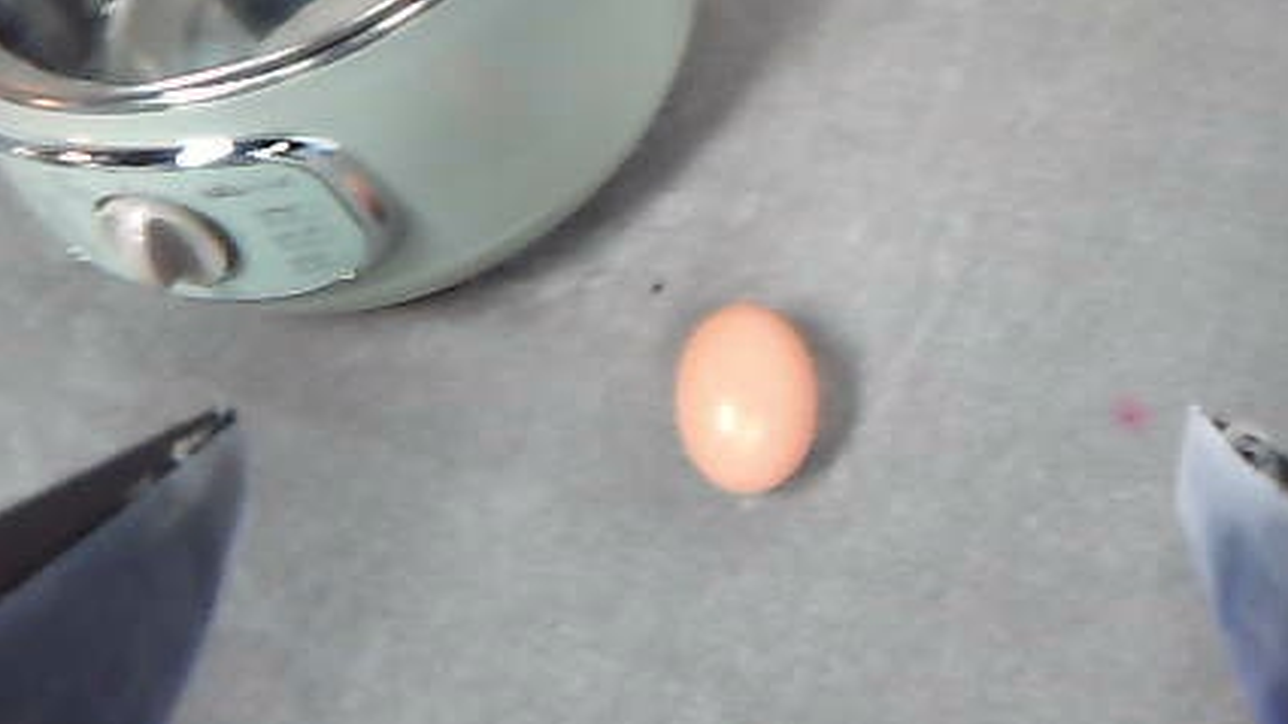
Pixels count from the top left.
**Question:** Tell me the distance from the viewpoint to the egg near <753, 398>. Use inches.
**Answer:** 15.7 in

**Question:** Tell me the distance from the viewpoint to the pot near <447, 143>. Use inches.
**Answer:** 15.9 in

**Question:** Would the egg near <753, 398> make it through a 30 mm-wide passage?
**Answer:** no

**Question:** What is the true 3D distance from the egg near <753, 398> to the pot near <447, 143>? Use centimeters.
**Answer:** 11.7 cm

